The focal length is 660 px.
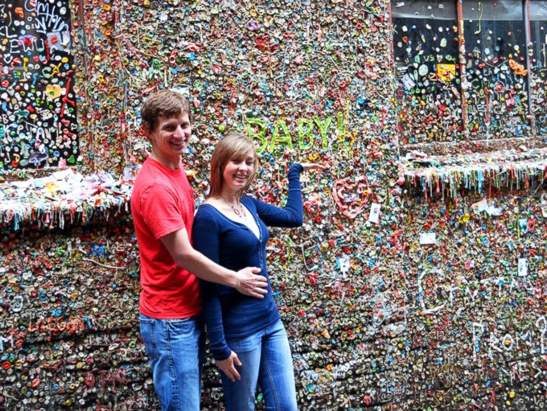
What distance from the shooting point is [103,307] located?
11.7 ft

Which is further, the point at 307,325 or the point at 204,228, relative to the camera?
the point at 307,325

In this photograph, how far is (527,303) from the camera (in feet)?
14.7

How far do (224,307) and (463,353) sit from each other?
2.08 m

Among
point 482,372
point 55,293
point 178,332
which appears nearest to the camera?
point 178,332

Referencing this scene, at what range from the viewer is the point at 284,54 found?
3787 mm

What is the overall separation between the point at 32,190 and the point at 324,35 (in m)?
1.89

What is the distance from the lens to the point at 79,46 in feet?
12.2

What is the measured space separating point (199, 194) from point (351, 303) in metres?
1.14

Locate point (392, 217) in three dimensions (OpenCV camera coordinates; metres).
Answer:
(0.73, 0.07, 4.04)

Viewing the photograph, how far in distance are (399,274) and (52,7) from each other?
2580 millimetres

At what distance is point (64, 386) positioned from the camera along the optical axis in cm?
353

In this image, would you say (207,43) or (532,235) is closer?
(207,43)

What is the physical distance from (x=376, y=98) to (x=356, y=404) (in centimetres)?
186

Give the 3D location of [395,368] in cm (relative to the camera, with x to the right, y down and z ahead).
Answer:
(76, 101, 408)

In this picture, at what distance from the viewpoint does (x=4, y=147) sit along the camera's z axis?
12.1ft

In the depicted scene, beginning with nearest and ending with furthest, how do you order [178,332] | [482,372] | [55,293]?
1. [178,332]
2. [55,293]
3. [482,372]

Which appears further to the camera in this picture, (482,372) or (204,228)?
(482,372)

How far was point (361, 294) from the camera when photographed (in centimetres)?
398

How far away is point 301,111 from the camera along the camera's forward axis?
3.82m

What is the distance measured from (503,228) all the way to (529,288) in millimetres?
461

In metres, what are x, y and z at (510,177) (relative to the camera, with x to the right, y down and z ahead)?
(1.57, -0.19, 4.36)

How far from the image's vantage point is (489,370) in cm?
438
